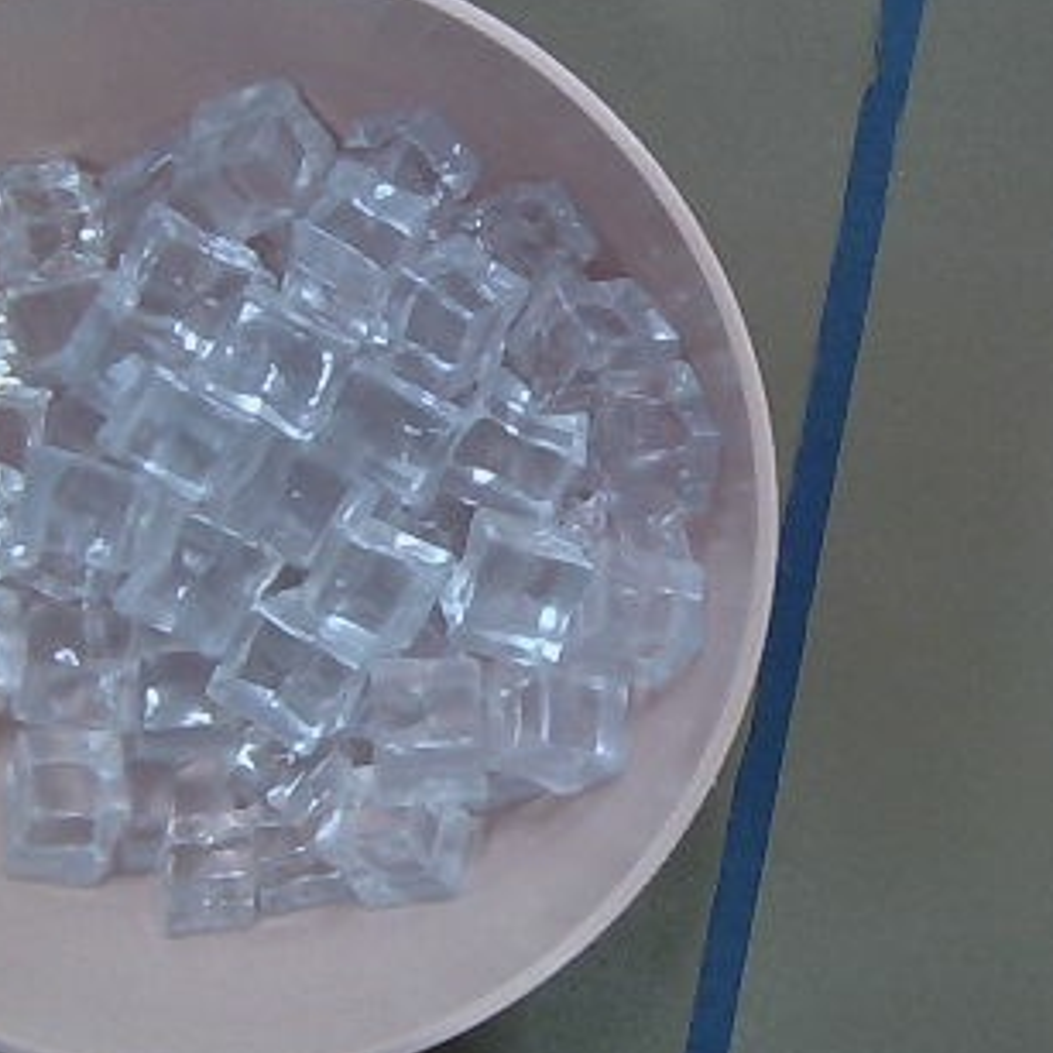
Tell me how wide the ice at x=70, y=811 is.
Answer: Around 0.024 m across.
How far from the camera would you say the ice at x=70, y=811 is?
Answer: Roughly 0.324 m.
